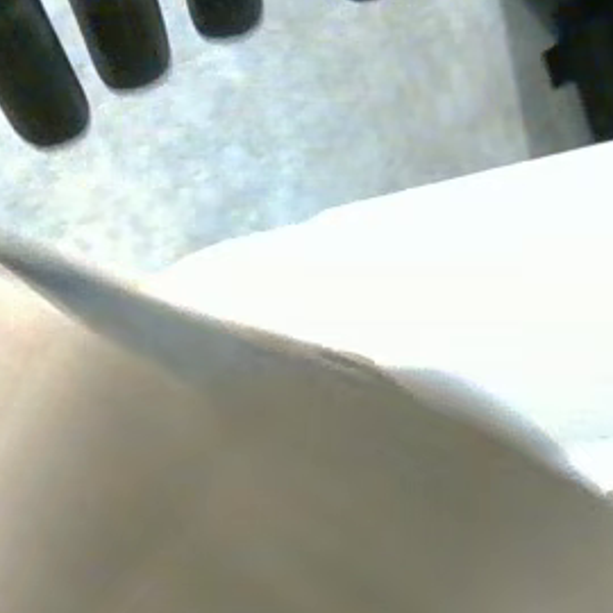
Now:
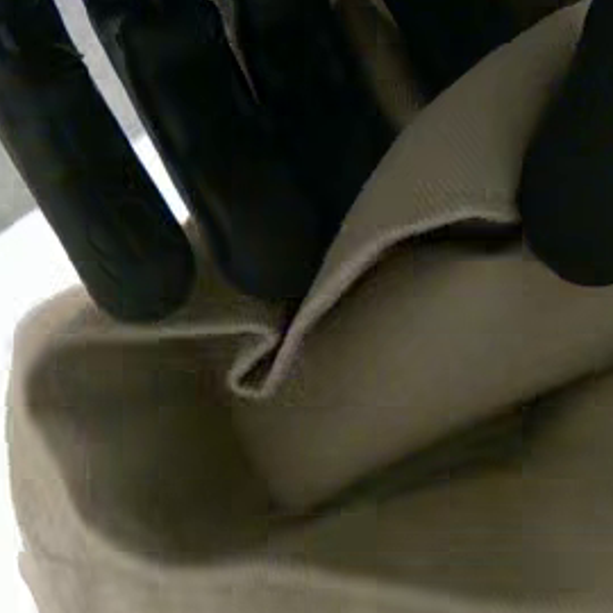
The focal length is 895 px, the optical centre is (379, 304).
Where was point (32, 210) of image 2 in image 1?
out of view
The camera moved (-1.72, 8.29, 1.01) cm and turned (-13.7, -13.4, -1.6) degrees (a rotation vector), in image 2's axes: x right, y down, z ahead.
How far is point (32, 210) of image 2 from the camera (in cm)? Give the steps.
In image 1: out of view, so can't triangulate
Estimated depth ≈ 66.6 cm
